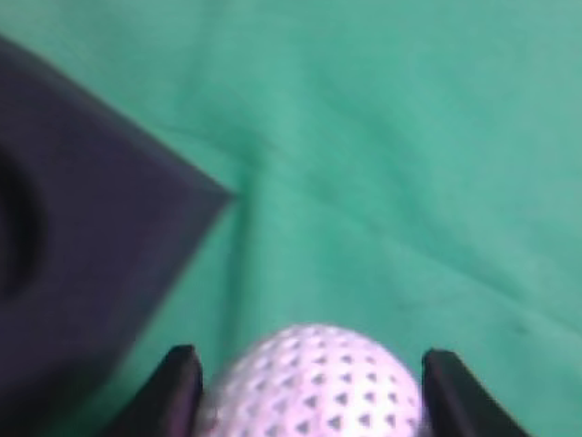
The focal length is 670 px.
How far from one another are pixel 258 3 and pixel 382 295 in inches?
4.53

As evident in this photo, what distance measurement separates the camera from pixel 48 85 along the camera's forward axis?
0.155 m

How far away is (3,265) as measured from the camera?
0.166 metres

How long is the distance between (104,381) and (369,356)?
163 mm

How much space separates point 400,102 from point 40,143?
13.2 centimetres

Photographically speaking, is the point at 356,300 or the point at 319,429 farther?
the point at 356,300

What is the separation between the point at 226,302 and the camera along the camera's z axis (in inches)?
9.64

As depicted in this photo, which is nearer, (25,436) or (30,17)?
(25,436)

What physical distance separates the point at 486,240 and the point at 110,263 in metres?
0.139

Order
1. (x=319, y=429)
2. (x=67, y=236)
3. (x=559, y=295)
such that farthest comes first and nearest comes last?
(x=559, y=295), (x=67, y=236), (x=319, y=429)

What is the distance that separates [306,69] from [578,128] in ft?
0.329

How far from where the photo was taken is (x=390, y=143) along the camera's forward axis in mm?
241

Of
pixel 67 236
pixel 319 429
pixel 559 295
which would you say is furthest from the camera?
pixel 559 295

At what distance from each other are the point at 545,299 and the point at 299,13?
136mm

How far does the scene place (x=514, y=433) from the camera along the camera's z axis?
0.289ft

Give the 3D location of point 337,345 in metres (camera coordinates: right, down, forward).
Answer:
(0.007, 0.020, 0.104)

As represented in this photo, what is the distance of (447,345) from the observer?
241mm

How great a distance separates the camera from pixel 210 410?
0.100 metres

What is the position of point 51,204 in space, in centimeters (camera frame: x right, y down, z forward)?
(-5.5, -0.3, 15.6)

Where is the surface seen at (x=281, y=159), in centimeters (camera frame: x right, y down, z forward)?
(-0.3, -2.1, 24.4)

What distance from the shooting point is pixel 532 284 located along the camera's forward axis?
23.9cm

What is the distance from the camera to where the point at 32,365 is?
6.34 inches

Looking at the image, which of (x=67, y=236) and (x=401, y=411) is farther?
(x=67, y=236)
